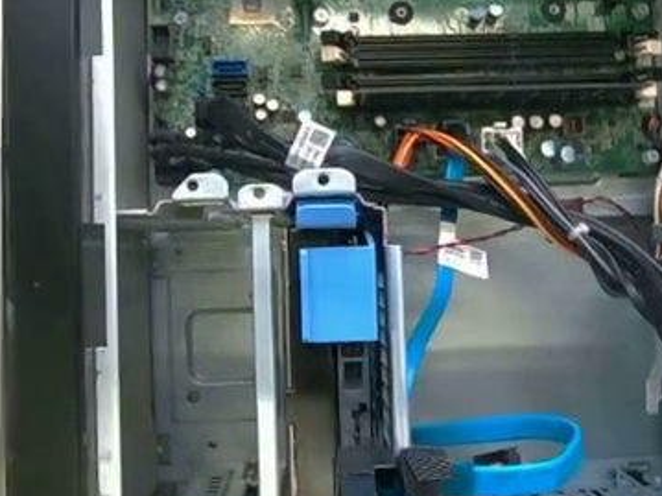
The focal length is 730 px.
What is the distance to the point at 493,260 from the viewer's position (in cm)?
37.1

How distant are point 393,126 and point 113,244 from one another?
0.591 feet

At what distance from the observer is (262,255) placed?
21.0cm

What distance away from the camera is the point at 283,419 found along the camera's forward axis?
21.3 cm

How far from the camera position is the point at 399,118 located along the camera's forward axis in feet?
1.127

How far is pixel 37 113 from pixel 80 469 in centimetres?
9.2

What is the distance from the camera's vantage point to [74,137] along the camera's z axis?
7.39 inches

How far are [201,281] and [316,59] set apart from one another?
122 mm

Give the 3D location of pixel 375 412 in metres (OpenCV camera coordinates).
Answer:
(0.013, 0.048, 0.216)

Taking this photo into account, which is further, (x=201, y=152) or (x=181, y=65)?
(x=181, y=65)

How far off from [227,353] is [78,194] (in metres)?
0.188

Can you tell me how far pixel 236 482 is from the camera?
1.106ft

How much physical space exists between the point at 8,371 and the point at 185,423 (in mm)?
182

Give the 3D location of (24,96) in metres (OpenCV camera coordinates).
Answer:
(-0.079, -0.039, 0.187)

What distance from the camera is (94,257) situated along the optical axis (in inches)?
7.65

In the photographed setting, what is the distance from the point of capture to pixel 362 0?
1.146ft

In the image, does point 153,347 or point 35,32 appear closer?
point 35,32

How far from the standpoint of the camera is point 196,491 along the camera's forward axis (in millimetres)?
331

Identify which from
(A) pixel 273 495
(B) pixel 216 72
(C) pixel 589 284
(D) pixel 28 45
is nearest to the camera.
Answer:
(D) pixel 28 45

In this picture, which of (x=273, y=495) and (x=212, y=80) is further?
(x=212, y=80)

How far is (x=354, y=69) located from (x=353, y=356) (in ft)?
0.563

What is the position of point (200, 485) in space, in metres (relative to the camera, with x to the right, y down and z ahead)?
(-0.059, 0.107, 0.335)

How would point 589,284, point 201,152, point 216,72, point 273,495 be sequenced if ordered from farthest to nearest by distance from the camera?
point 589,284 > point 216,72 > point 201,152 > point 273,495
